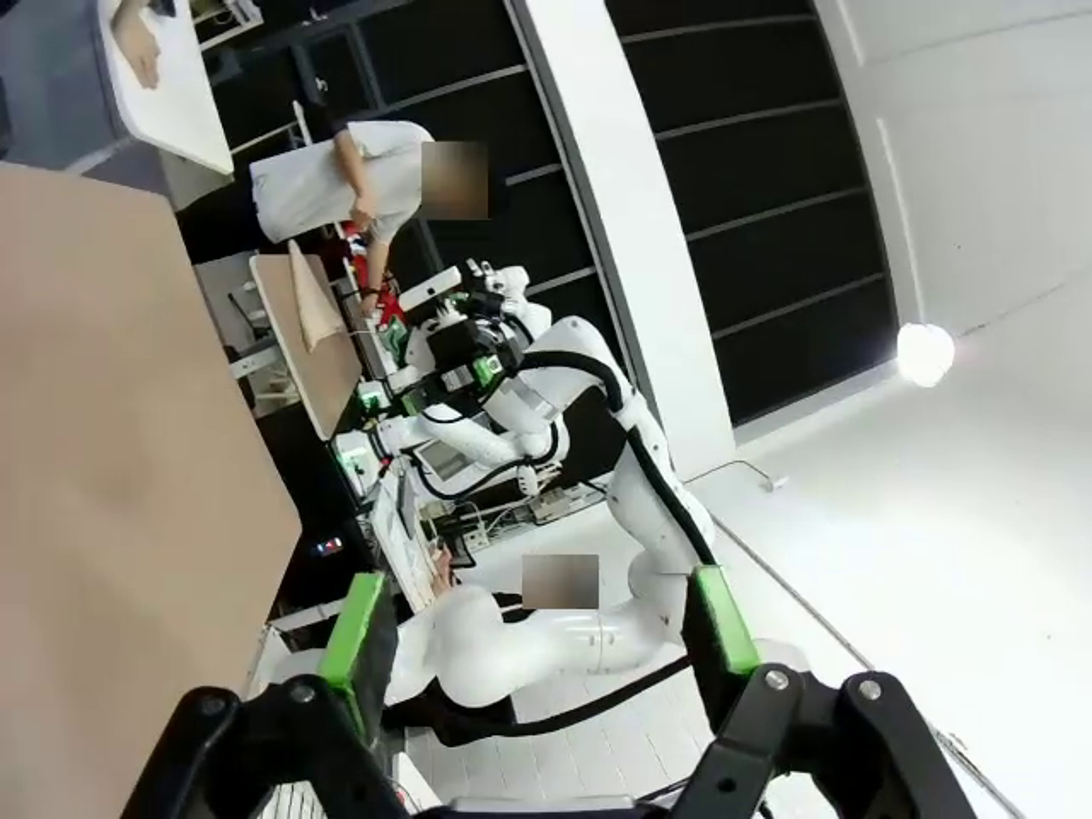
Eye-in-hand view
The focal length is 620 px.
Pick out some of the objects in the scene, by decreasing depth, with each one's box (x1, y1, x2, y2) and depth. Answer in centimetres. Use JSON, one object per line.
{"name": "white round lamp", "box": [897, 324, 956, 387], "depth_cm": 460.5}
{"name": "white table", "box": [369, 456, 437, 613], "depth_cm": 217.2}
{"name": "beige cloth", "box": [288, 241, 346, 353], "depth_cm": 216.2}
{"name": "white table", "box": [251, 254, 362, 440], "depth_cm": 201.4}
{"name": "white table", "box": [97, 0, 234, 176], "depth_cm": 95.8}

